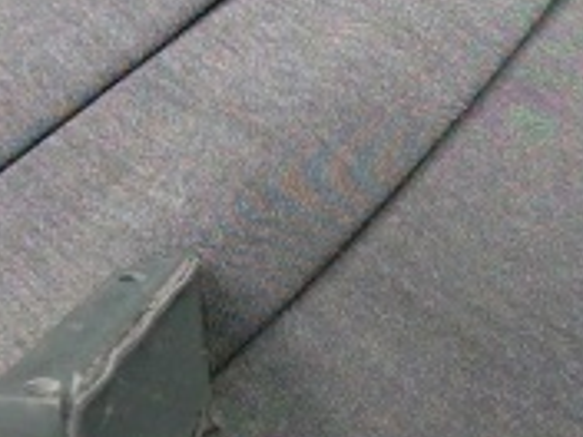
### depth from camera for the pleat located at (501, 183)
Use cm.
Around 11.0cm.

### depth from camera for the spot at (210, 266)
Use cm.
Around 9.8cm.

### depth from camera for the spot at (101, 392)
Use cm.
Around 6.4cm.

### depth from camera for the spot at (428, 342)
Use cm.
Around 9.1cm.

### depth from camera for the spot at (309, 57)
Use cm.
Around 12.1cm.

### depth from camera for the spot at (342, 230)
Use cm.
Around 10.0cm.

